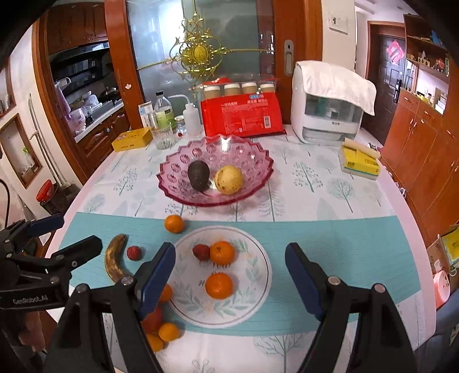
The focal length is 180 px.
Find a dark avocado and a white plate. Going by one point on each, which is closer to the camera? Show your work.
Dark avocado: pixel (198, 170), depth ~ 41.7 cm
White plate: pixel (251, 273), depth ~ 29.1 cm
Depths: 29.1 < 41.7
Closer: white plate
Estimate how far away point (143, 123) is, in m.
0.70
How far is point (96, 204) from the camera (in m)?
0.44
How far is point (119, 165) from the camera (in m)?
0.58
